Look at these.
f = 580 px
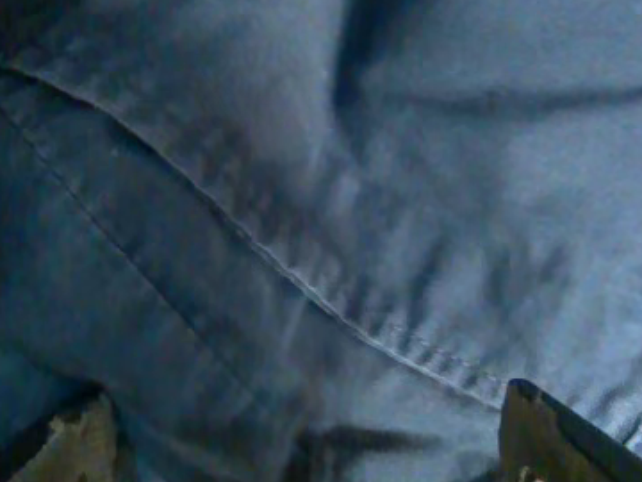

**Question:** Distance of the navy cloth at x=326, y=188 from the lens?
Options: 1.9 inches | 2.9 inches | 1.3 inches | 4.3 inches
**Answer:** 4.3 inches

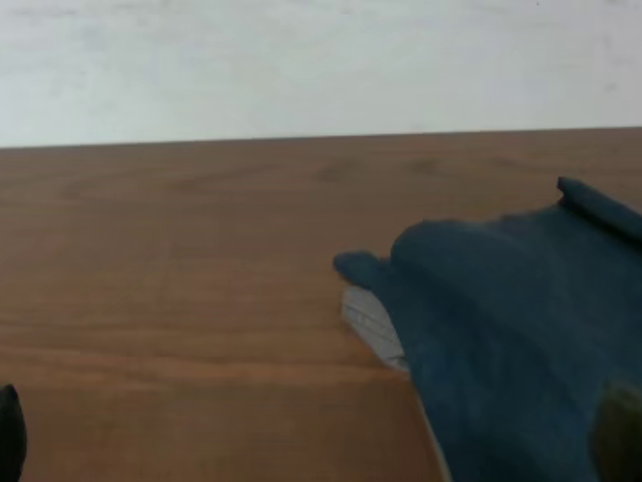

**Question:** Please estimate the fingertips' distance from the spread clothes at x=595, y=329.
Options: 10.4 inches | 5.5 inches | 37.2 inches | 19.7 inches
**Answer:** 10.4 inches

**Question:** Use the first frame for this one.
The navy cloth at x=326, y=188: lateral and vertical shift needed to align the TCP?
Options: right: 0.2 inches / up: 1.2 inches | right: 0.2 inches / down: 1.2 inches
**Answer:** right: 0.2 inches / up: 1.2 inches

